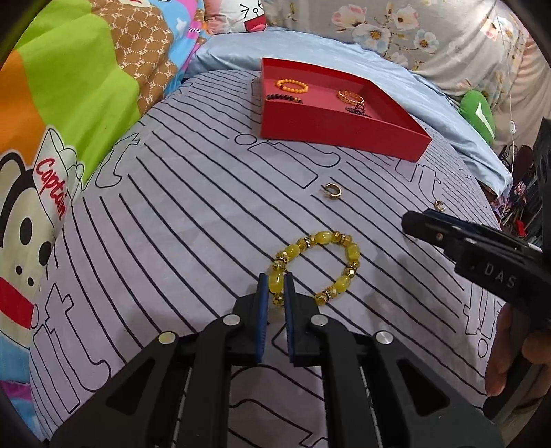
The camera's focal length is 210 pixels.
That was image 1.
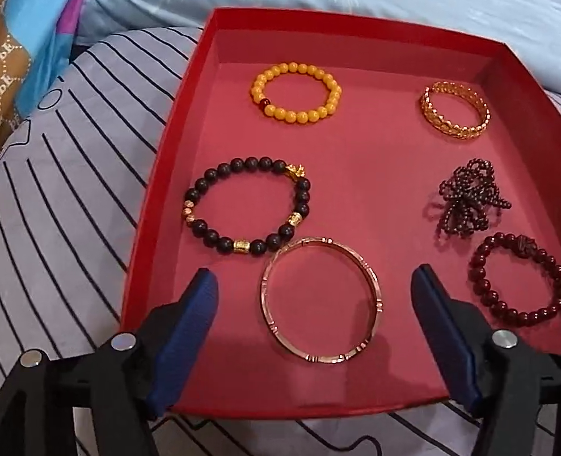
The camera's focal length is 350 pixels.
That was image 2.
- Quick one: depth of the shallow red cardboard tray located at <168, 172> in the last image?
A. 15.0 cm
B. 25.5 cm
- A.
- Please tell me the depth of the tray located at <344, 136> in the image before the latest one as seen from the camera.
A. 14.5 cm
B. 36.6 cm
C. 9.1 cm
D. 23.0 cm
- D.
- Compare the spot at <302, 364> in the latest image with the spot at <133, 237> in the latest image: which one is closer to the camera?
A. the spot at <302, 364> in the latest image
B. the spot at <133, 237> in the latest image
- A.
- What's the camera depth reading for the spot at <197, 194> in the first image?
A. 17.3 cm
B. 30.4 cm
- A.
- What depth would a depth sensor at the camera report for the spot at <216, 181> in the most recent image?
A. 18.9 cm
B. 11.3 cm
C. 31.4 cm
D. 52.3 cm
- A.
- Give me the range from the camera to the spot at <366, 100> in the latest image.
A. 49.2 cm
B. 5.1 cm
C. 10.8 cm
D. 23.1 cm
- D.
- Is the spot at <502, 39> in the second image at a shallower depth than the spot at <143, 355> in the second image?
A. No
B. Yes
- A.
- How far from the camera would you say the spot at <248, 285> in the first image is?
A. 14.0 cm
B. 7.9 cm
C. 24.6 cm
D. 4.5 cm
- A.
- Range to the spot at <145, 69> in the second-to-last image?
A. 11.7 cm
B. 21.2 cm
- B.
